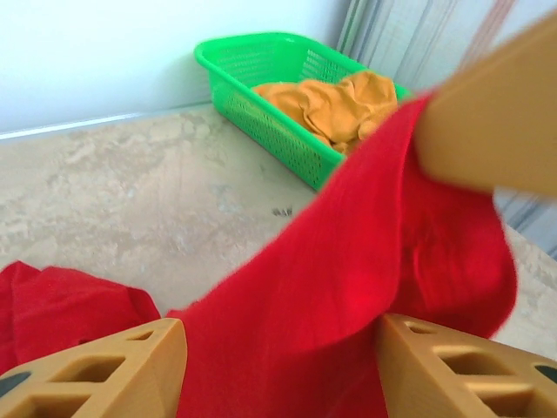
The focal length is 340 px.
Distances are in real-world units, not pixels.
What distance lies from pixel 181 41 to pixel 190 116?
0.14 metres

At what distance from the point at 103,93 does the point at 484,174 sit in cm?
63.6

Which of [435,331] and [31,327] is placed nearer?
[435,331]

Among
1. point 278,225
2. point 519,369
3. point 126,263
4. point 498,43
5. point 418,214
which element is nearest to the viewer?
point 519,369

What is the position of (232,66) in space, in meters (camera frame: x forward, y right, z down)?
(0.615, -0.077, -0.255)

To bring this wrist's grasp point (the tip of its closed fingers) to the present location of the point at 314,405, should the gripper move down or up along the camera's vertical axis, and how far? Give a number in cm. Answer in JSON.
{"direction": "down", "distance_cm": 2.3}

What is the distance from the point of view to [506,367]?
64 millimetres

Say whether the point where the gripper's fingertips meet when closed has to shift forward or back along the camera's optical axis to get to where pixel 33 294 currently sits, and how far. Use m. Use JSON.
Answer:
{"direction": "forward", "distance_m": 0.186}

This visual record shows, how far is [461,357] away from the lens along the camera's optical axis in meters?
0.07

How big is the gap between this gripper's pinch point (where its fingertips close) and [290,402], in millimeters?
22

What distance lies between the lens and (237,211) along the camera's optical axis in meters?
0.44

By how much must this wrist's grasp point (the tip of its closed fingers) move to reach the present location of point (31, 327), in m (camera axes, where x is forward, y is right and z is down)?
(0.167, -0.190, 0.060)

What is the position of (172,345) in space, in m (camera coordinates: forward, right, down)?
(0.085, -0.026, 0.035)

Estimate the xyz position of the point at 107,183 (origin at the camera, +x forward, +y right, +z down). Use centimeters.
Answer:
(43.6, -21.6, -3.0)

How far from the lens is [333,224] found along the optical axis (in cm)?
8.4

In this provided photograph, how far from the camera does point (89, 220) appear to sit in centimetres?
39.0

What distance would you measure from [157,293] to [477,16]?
24.73 inches

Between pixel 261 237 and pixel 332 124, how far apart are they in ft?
0.76

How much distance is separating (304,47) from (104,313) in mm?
593

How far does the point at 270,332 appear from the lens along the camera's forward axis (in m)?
0.10

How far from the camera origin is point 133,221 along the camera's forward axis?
40.0 cm

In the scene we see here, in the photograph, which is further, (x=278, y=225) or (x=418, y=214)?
(x=278, y=225)

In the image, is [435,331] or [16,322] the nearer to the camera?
[435,331]

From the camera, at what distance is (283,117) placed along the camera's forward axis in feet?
1.43

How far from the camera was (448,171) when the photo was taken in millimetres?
73

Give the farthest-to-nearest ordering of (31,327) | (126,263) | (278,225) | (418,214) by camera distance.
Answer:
(278,225) > (126,263) > (31,327) > (418,214)

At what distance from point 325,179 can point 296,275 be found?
0.38m
